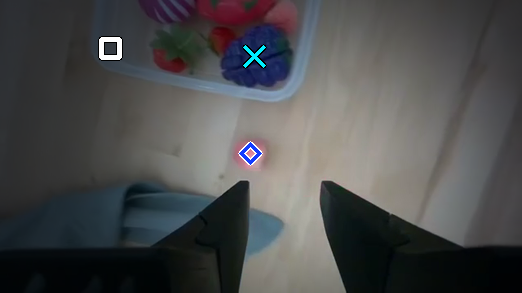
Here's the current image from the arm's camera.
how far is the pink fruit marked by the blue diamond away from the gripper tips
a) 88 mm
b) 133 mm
b
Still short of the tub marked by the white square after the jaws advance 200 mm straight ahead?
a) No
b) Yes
a
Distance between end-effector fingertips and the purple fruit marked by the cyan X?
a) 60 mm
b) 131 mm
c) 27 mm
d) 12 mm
b
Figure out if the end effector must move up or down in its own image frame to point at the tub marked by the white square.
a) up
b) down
a
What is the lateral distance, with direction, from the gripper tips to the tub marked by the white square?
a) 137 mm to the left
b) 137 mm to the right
a
